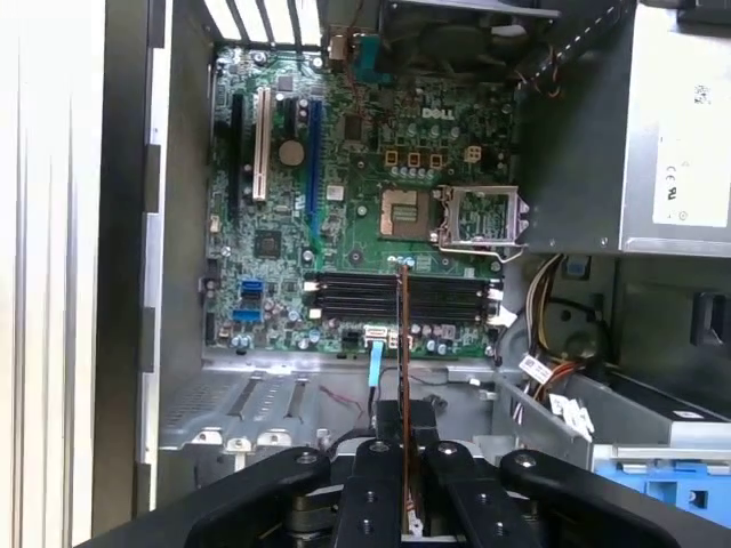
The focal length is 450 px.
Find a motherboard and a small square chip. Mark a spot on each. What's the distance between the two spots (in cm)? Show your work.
Motherboard: at (348, 176), depth ≈ 36.9 cm
Small square chip: at (267, 240), depth ≈ 36.5 cm
Gap in the image plane ≈ 8.4 cm
Depth gap = 36.9 - 36.5 = 0.4 cm
Total distance = √(gap in the image plane² + depth gap²) = √(8.4² + 0.4²) = 8.4 cm
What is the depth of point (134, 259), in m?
0.210
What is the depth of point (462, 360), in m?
0.395
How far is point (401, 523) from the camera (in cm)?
8.3
